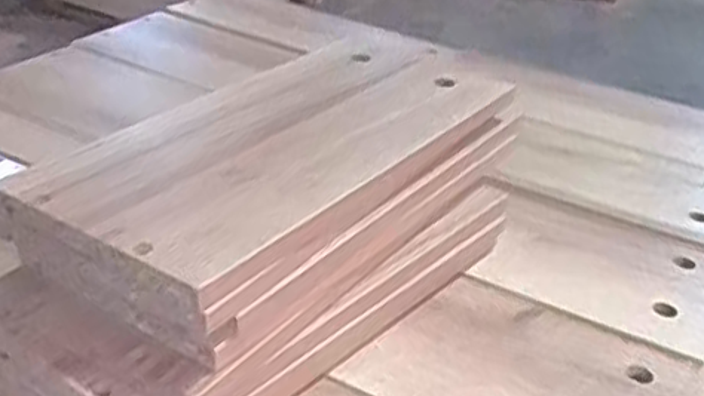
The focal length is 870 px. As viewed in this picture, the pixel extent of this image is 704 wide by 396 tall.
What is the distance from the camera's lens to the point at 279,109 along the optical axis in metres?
0.510

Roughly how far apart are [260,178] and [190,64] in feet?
1.734

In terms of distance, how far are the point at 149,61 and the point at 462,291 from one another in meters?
0.502

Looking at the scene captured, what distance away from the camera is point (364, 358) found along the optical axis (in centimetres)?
47.1

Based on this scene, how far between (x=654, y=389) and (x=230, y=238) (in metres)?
0.251

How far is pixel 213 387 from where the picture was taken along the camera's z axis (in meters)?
0.367

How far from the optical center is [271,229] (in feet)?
1.262

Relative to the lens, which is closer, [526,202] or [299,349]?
[299,349]

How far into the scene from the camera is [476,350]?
19.19 inches

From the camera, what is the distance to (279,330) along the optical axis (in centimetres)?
40.3

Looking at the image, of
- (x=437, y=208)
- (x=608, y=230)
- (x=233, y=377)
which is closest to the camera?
(x=233, y=377)

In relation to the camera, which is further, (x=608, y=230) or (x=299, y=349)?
(x=608, y=230)

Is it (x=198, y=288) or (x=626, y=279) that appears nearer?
(x=198, y=288)

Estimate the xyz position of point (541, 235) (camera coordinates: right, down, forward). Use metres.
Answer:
(0.130, 0.026, 0.603)

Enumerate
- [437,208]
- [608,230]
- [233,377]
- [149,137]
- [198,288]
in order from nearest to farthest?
1. [198,288]
2. [233,377]
3. [149,137]
4. [437,208]
5. [608,230]

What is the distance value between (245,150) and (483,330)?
174 millimetres

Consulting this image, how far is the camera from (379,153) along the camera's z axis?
0.466 meters

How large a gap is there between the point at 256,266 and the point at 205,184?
0.066m

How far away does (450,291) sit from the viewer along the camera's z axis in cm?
53.4

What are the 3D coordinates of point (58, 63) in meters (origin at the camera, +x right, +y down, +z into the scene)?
(-0.276, -0.127, 0.810)

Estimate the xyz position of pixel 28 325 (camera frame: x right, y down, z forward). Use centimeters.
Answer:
(-15.0, 5.9, 40.0)

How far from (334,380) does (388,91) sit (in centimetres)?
19.7

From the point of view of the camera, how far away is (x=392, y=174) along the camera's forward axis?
1.516ft
